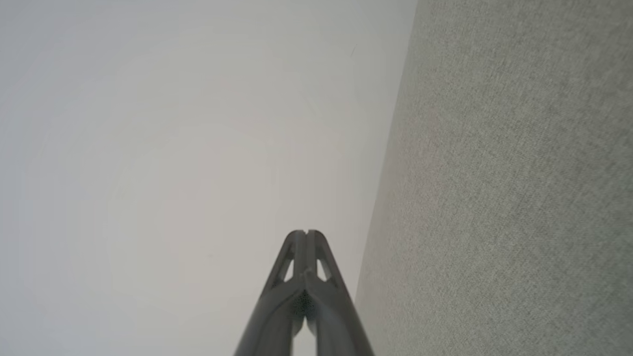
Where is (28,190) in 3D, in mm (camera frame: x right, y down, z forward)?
(-444, 19, 465)

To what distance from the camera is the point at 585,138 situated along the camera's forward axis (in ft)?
0.43

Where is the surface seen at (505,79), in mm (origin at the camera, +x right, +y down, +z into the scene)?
(104, -54, 182)

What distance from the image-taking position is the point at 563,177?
0.14 m

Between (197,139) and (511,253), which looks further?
(197,139)

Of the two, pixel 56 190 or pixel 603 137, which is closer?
pixel 603 137

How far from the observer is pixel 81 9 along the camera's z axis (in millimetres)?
399

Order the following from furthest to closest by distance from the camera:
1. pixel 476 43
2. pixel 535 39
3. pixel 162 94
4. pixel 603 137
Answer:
pixel 162 94
pixel 476 43
pixel 535 39
pixel 603 137

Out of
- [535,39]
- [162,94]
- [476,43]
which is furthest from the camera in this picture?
[162,94]

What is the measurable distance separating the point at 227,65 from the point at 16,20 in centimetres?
27.8

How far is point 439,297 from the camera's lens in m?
0.25

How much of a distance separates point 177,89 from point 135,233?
247mm

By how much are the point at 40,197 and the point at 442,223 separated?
22.45 inches

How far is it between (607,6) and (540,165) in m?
0.07

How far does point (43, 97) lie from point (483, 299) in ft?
1.85

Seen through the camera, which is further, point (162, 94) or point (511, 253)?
point (162, 94)

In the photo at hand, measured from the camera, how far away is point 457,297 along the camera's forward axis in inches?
8.90

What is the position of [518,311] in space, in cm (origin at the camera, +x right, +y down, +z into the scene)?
(10.4, 6.9, 16.8)

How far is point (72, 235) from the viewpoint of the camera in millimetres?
500

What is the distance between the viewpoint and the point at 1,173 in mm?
452

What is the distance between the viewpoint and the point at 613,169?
4.76 inches

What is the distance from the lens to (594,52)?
0.13 metres

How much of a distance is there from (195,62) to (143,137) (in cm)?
13.3
